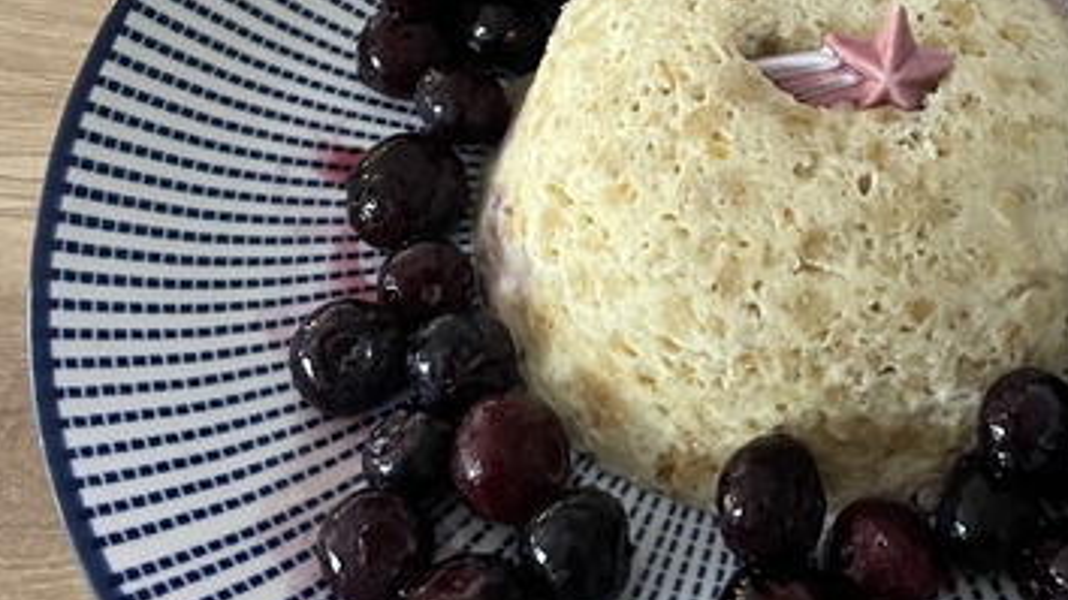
distance from pixel 650,330 to the blueberry at 770,502? 3.3 centimeters
What's the distance from my viewpoint to pixel 369,25? 45.8 centimeters
Estimate how far from the lens the round pastry cake is. 41.6 centimeters
What's the camera's distance to the pink frosting star? 42.4 centimeters
Distance between the pink frosting star at 891,64 and the round pastry cake at 807,194 please 2.3 centimeters
